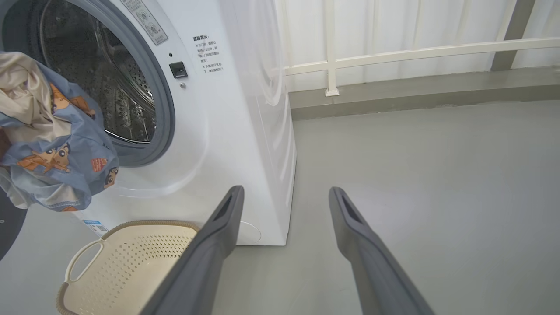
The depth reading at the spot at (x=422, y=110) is 99.5 centimeters.
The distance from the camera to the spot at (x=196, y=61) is 28.3 centimeters.
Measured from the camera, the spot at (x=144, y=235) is 53.4 centimeters away.
